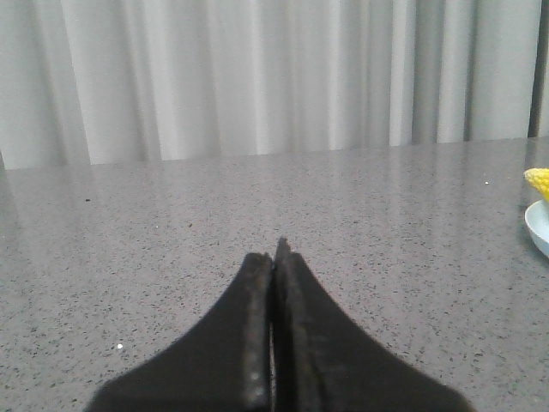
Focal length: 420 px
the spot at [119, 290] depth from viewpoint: 0.335m
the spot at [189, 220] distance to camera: 0.469m
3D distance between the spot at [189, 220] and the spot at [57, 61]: 0.456m
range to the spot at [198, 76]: 0.732m
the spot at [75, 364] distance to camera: 0.256m
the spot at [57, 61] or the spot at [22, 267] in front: the spot at [22, 267]
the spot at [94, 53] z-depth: 0.712m
